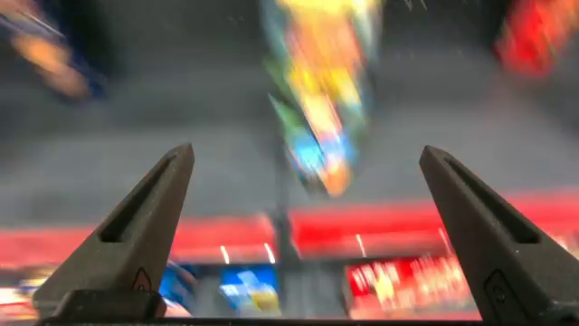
1. what is distance of the spot at pixel column 105, row 284 to the camera
Use a full sentence.
Along the camera's viewing axis, the spot at pixel column 105, row 284 is 66 millimetres out.
2. dist the spot at pixel column 184, row 177 to the spot at pixel column 370, row 308? Use a full sentence.
The distance separating the spot at pixel column 184, row 177 and the spot at pixel column 370, row 308 is roughly 388 millimetres.
3. Who's closer to the camera, the spot at pixel column 370, row 308 or the spot at pixel column 184, row 177? Use a full sentence.
In the comparison between the spot at pixel column 370, row 308 and the spot at pixel column 184, row 177, the closer to the camera is the spot at pixel column 184, row 177.
4. Please compute the straight-line distance between the spot at pixel column 431, row 177 and the spot at pixel column 358, row 295. Use a full sentence.
The distance separating the spot at pixel column 431, row 177 and the spot at pixel column 358, row 295 is roughly 353 millimetres.
5. Compute the depth of the spot at pixel column 431, row 177 in camera coordinates. Use a full sentence.
The estimated depth of the spot at pixel column 431, row 177 from the camera is 115 millimetres.
